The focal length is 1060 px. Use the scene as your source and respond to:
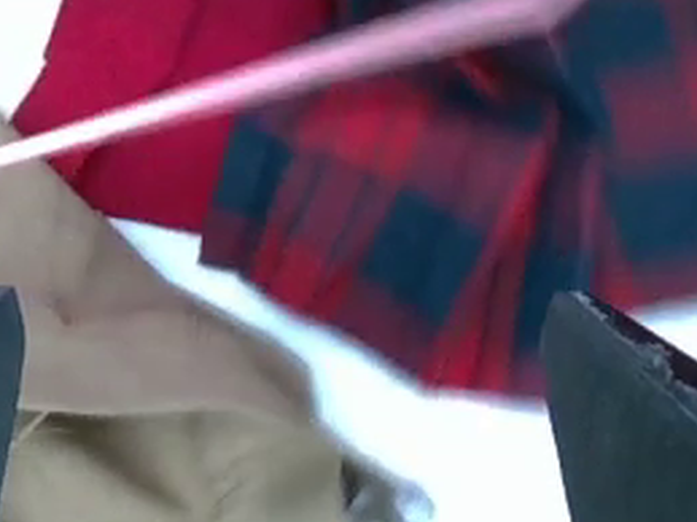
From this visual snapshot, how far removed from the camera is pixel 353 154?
0.391 metres

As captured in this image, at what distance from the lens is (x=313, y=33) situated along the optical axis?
394mm

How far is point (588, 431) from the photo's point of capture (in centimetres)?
13.1

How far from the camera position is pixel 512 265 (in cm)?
38.8

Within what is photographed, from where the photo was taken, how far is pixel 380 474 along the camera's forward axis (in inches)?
16.61
